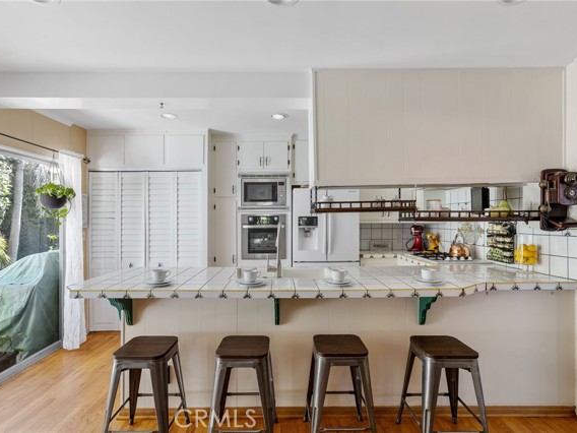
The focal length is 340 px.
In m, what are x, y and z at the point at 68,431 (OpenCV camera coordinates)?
(-1.42, 1.39, 2.13)

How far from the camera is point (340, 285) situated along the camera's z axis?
6.95ft

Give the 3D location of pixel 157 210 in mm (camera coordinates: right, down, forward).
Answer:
(-1535, -66, 3910)

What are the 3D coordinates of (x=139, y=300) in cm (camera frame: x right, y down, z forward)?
(-104, 58, 231)

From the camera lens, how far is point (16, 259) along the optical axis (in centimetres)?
303

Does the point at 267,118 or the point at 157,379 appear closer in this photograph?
the point at 157,379

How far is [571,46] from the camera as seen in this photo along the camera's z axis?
2146 mm

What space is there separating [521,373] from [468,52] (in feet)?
7.26

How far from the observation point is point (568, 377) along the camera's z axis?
241cm

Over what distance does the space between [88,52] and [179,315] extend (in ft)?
5.94

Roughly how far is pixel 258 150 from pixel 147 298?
2.41m

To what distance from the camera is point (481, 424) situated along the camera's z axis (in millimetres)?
2079

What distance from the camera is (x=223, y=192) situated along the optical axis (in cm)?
406

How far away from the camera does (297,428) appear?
218 cm

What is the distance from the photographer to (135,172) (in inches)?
153

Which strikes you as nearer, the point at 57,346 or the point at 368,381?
the point at 368,381

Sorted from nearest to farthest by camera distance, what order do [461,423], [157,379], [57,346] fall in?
[157,379], [461,423], [57,346]

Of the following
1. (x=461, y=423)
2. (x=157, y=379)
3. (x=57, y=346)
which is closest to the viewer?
(x=157, y=379)

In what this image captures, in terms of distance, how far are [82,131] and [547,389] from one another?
491 cm

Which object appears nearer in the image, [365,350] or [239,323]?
[365,350]

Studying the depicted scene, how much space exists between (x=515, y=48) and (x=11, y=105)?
360 cm

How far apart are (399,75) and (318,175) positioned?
3.01ft

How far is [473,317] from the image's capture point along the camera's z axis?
7.89 feet
